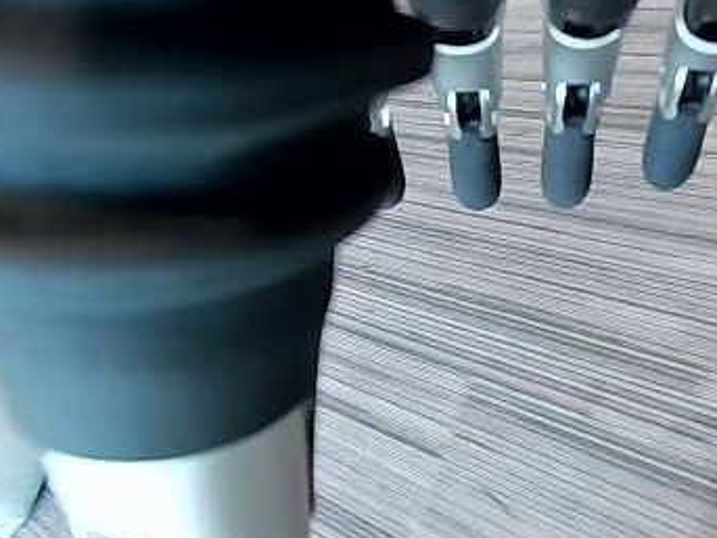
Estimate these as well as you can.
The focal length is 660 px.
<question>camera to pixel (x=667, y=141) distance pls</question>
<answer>15.9 cm</answer>
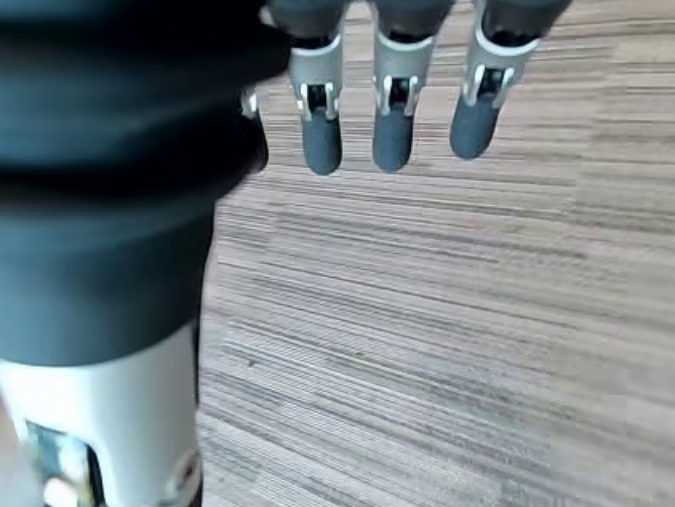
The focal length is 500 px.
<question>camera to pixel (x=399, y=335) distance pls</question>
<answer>66.2 cm</answer>
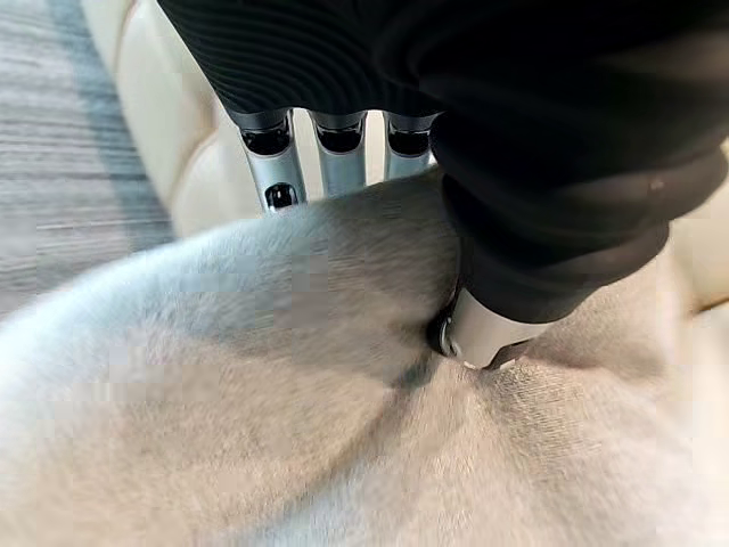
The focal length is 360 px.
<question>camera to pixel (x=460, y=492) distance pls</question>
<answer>9.1 cm</answer>
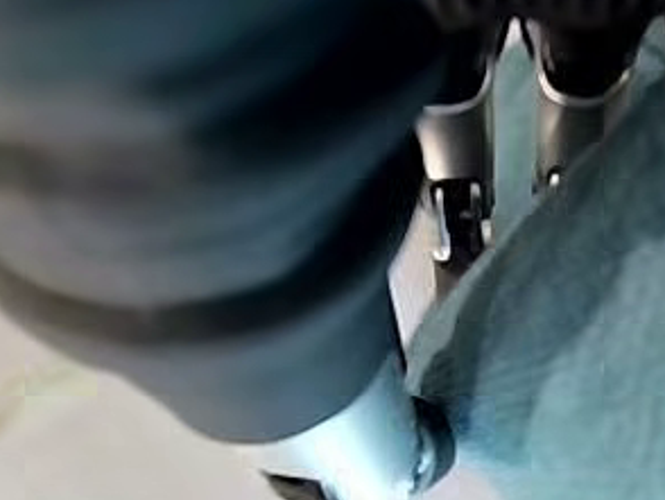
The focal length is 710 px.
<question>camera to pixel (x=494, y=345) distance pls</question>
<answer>10.6 cm</answer>
